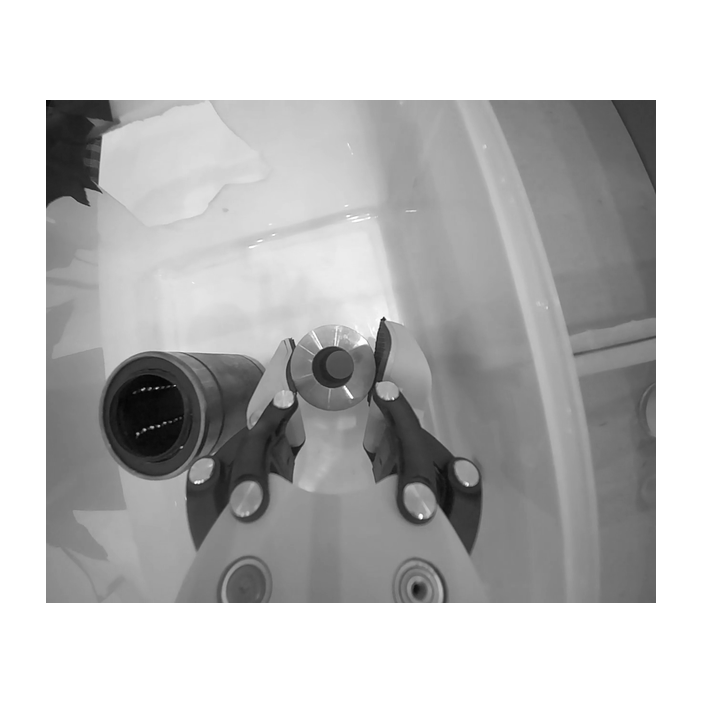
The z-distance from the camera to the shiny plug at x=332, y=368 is 109 mm.
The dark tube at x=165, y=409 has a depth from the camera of 112 mm.
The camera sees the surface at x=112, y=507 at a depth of 164 mm.
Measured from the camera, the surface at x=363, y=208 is 150 mm away.
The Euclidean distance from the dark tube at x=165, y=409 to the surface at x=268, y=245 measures 120 mm.
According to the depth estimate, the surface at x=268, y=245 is 162 mm from the camera.
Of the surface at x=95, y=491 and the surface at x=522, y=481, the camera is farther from the surface at x=95, y=491.
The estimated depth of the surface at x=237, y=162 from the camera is 102 mm.
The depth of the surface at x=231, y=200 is 123 mm.
